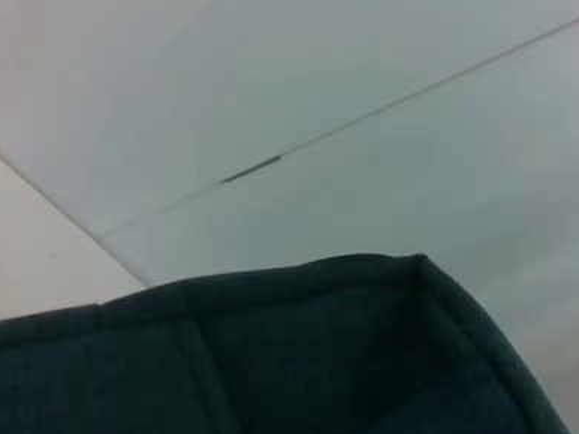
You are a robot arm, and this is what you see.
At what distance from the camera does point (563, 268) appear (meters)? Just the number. 1.089
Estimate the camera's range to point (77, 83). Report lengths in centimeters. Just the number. 50.4
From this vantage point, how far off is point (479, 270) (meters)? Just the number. 0.986
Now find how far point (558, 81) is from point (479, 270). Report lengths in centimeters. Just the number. 33.9
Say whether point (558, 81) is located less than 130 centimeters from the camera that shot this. Yes
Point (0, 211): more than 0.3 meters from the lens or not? Yes
